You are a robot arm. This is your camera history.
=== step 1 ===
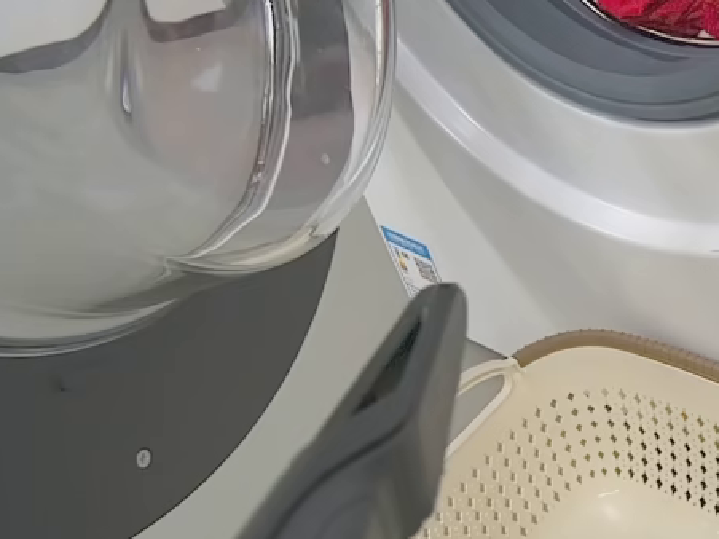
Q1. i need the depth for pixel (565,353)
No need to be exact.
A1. 52 cm

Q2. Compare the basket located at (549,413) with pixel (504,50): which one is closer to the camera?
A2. pixel (504,50)

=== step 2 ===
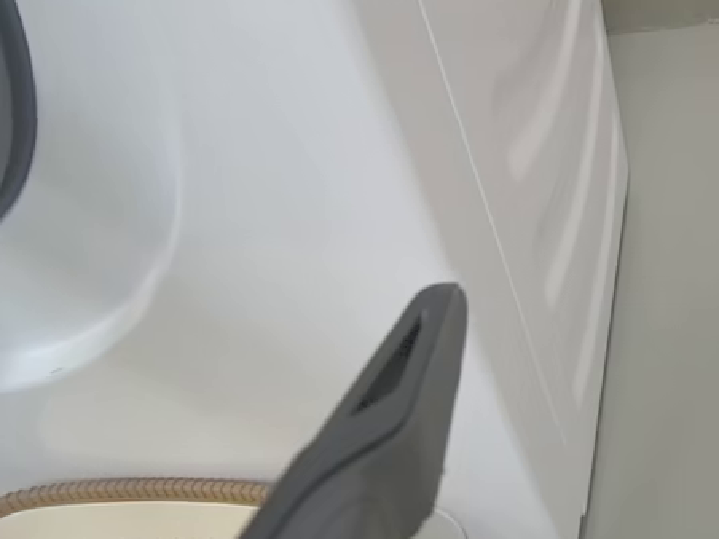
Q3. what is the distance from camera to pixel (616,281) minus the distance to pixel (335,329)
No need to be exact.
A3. 31 cm

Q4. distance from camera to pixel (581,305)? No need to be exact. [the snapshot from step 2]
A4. 52 cm

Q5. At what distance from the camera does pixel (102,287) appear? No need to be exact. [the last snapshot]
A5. 40 cm

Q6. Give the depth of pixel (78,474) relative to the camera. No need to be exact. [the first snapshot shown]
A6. 33 cm

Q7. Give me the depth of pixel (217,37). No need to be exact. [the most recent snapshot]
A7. 27 cm

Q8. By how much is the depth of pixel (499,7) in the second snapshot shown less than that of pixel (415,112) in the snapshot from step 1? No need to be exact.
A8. 18 cm

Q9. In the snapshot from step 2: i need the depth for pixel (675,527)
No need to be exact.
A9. 48 cm

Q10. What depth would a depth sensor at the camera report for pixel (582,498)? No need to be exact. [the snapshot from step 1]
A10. 57 cm

